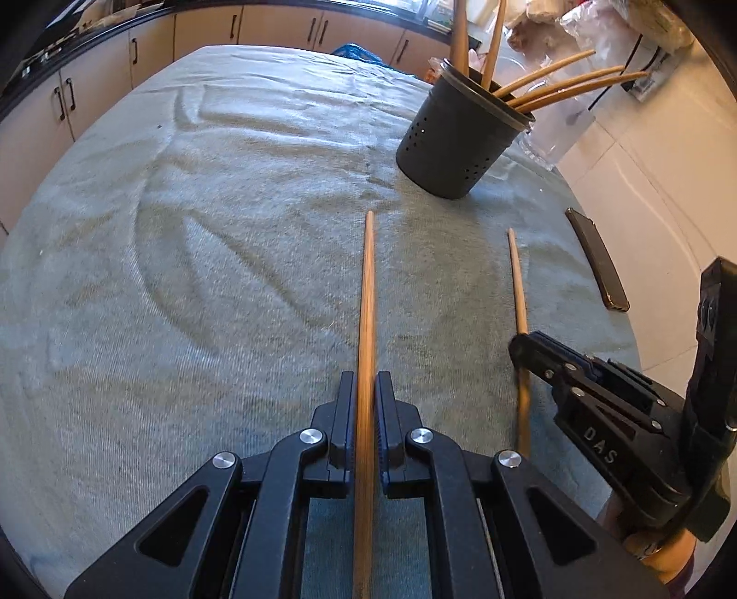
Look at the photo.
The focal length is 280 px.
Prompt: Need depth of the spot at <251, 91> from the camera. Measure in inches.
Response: 8.6 inches, roughly.

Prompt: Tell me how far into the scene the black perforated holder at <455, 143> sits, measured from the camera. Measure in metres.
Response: 0.172 metres.

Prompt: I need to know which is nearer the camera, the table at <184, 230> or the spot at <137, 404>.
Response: It's the spot at <137, 404>.

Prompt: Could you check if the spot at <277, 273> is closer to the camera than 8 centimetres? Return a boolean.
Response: False

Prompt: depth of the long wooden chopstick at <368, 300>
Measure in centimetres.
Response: The depth is 15.0 centimetres.

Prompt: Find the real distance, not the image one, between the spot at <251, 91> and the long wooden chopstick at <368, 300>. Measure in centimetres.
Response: My estimate is 26.6 centimetres.

